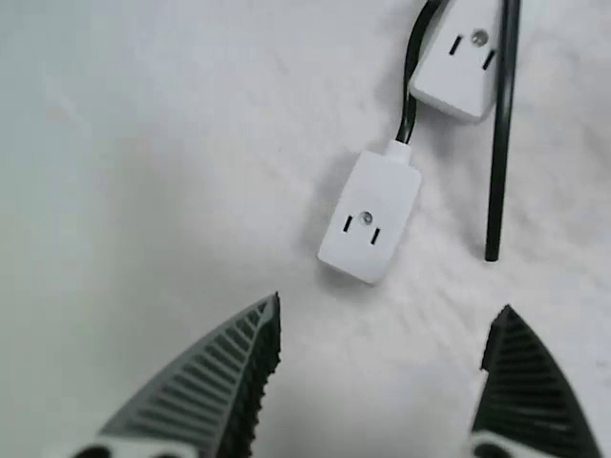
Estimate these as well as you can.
Next: overall length of the white rectangular outlet socket block at pixel (380, 191).
A) 3.7 centimetres
B) 5.6 centimetres
B) 5.6 centimetres
Jaw opening for the white rectangular outlet socket block at pixel (380, 191)?
A) 2.7 centimetres
B) 0.6 centimetres
C) 0.3 centimetres
D) 1.3 centimetres
A) 2.7 centimetres
